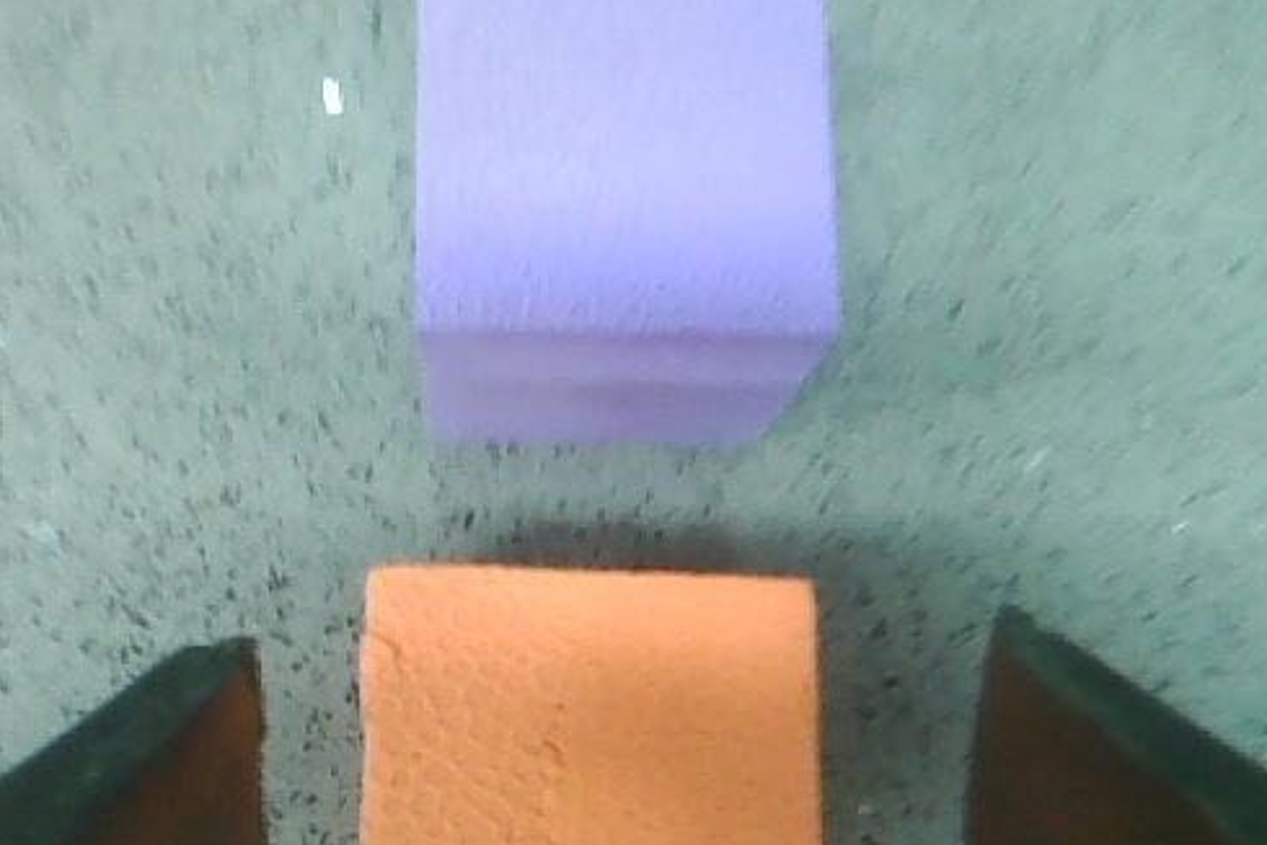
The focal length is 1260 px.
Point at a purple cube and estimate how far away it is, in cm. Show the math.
Location: (627, 192)
Edge pixels: (417, 188), (833, 188)
Span in the image = 833 - 417 = 416 px
Physical span ≈ 6.0 cm
Depth = focal length · physical span / span in the image = 1260 · 6.0 / 416 = 18.2 cm
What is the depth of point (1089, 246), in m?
0.255
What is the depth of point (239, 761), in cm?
10.3
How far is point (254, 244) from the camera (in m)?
0.239
